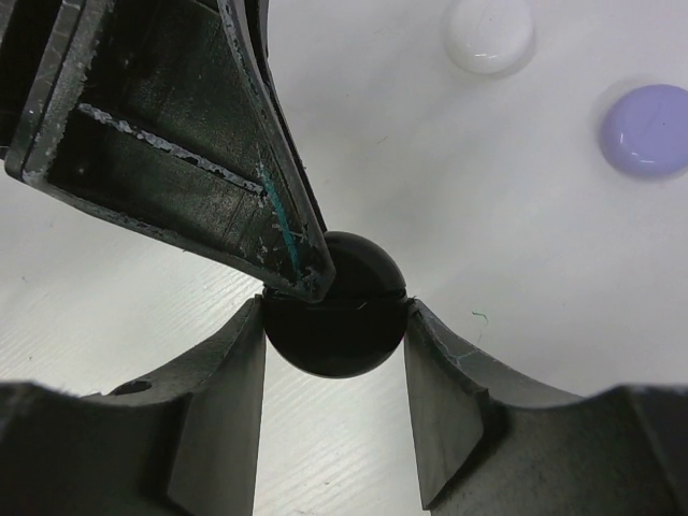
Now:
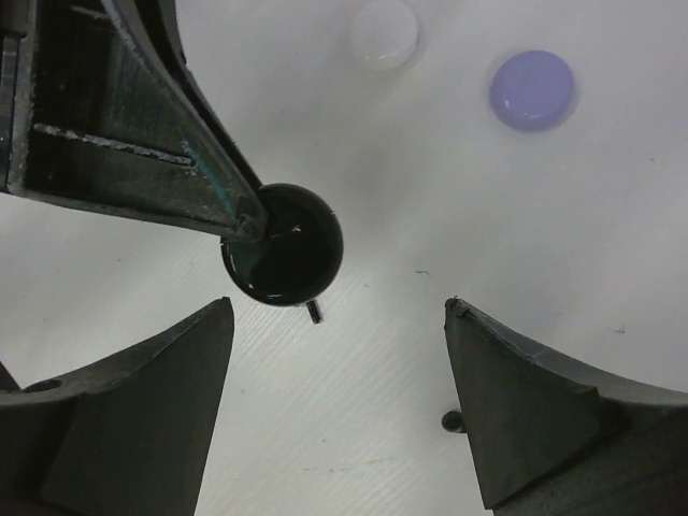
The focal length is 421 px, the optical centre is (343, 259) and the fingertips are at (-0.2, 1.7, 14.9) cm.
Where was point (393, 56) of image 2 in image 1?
[494, 58]
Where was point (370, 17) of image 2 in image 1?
[479, 6]
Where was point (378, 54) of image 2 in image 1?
[477, 51]
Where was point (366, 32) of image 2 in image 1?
[468, 21]
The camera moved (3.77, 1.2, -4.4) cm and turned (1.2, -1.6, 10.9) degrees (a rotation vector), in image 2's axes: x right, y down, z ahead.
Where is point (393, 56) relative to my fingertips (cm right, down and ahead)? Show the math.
Match in image 1: (494, 58)
Lens distortion: small
Corrected for the turn = (494, 58) rotated by (-1.2, 1.6, -10.9) degrees = (466, 41)
Parallax in x = 466 - 393 = 73 px
Pixels from centre = 466 - 343 = 123 px
Depth = (focal length * move right - pixels from centre * move ahead) / parallax = (421 * 3.77 - 123 * (-4.4)) / 73 = (1587.17 - (-541.2)) / 73 = 2128.37 / 73 = 29.2 cm
Right of the camera = (x - centre x) * depth / focal length = (393 - 343) * 29.2 / 421 = 3.5 cm
Down from the camera = (y - centre y) * depth / focal length = (56 - 259) * 29.2 / 421 = -14.1 cm
From the fingertips = (right, down, depth) - fingertips = (3.5, -14.1, 29.2) - (-0.2, 1.7, 14.9) = (3.7, -15.8, 14.3) cm
Between the fingers? no
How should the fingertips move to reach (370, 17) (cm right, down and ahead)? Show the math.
Match in image 1: (479, 6)
Lens distortion: small
Corrected for the turn = (479, 6) rotated by (-1.2, 1.6, -10.9) degrees = (441, -6)
Parallax in x = 441 - 370 = 71 px
Pixels from centre = 441 - 343 = 98 px
Depth = (focal length * move right - pixels from centre * move ahead) / parallax = (421 * 3.77 - 98 * (-4.4)) / 71 = (1587.17 - (-431.2)) / 71 = 2018.37 / 71 = 28.4 cm
Right of the camera = (x - centre x) * depth / focal length = (370 - 343) * 28.4 / 421 = 1.8 cm
Down from the camera = (y - centre y) * depth / focal length = (17 - 259) * 28.4 / 421 = -16.3 cm
From the fingertips = (right, down, depth) - fingertips = (1.8, -16.3, 28.4) - (-0.2, 1.7, 14.9) = (2.0, -18.0, 13.5) cm
Between the fingers? no
